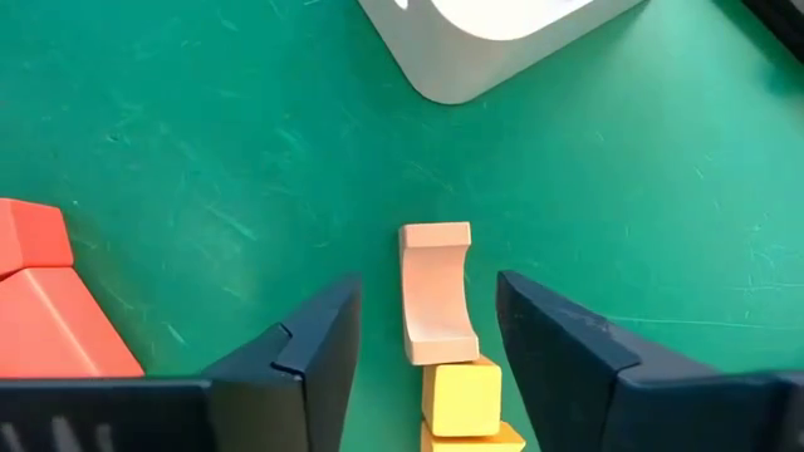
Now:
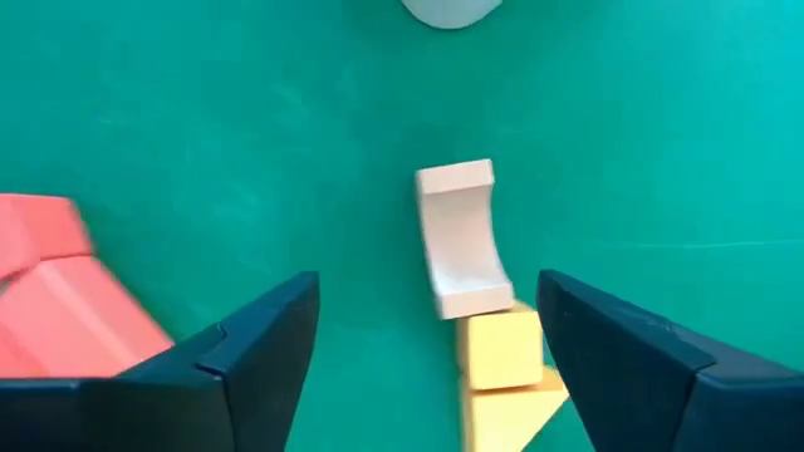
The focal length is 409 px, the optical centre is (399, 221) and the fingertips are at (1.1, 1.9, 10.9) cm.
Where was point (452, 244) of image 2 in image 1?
[428, 298]
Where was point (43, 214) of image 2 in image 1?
[36, 222]
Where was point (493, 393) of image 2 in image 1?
[452, 441]
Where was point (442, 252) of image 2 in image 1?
[418, 304]
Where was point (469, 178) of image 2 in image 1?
[449, 238]
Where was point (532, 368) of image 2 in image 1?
[490, 420]
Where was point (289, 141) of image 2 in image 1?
[285, 184]
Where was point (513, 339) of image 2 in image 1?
[475, 391]
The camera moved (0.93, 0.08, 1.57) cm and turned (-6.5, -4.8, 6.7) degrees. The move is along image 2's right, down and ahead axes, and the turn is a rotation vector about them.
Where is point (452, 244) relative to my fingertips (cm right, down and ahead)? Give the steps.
Same point in image 1: (428, 298)
Lens distortion: small
Without the rotation = (428, 298) rotated by (6.5, 4.8, -6.7) degrees = (468, 246)
Disparity in x = 468 − 452 = 16 px
Pixels from centre = 468 − 399 = 69 px
Depth = (focal length × move right − pixels from centre × move ahead) / disparity = (409 × 0.93 − 69 × 1.57) / 16 = (380.37 − 108.33) / 16 = 272.04 / 16 = 17.0 cm
Right of the camera = (x − centre x) × depth / focal length = (452 − 399) × 17.0 / 409 = 2.2 cm
Down from the camera = (y − centre y) × depth / focal length = (244 − 221) × 17.0 / 409 = 1.0 cm
Offset = (right, down, depth) − fingertips = (2.2, 1.0, 17.0) − (1.1, 1.9, 10.9) = (1.1, -0.9, 6.1) cm
Is that point where the fingertips would close? no
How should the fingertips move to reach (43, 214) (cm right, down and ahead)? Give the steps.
Same point in image 1: (36, 222)
Lens distortion: small
Without the rotation = (36, 222) rotated by (6.5, 4.8, -6.7) degrees = (93, 215)
Disparity in x = 93 − 43 = 50 px
Pixels from centre = 93 − 399 = -306 px
Depth = (focal length × move right − pixels from centre × move ahead) / disparity = (409 × 0.93 − (-306) × 1.57) / 50 = (380.37 − (-480.42)) / 50 = 860.79 / 50 = 17.2 cm
Right of the camera ≈ -15.2 cm
Down from the camera ≈ -0.3 cm
Offset = (right, down, depth) − fingertips = (-15.2, -0.3, 17.2) − (1.1, 1.9, 10.9) = (-16.3, -2.2, 6.3) cm
Is that point where the fingertips would close? no
